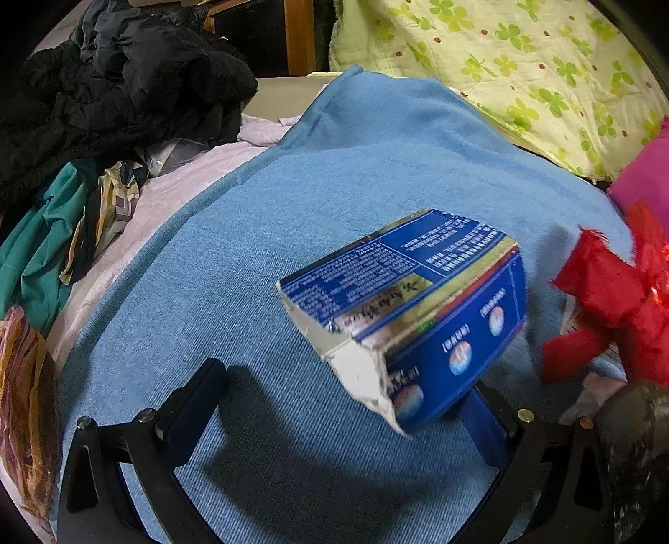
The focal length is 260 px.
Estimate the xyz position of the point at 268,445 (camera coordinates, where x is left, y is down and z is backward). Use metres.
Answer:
(0.027, 0.066, -0.090)

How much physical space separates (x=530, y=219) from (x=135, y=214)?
424 millimetres

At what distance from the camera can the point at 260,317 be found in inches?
5.15

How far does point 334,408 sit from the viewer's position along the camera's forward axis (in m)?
0.101

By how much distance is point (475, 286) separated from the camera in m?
0.076

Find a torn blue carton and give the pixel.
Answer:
[418, 309]

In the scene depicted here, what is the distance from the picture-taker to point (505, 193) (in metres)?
0.222

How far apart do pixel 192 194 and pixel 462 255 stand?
0.835 ft

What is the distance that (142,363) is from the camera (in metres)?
0.112

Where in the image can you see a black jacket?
(126, 84)

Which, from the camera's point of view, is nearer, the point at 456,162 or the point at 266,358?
the point at 266,358

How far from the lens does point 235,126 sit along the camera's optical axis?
1.166 ft

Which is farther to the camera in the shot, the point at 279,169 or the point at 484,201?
the point at 279,169

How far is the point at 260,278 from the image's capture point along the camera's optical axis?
0.147 meters

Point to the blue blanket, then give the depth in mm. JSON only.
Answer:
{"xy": [250, 259], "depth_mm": 158}

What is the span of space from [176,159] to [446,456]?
46.0 centimetres

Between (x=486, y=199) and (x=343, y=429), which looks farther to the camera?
(x=486, y=199)

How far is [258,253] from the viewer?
161 mm

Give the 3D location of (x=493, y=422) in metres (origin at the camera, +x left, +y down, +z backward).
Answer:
(-0.052, 0.044, -0.064)

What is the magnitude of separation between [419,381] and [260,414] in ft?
0.228
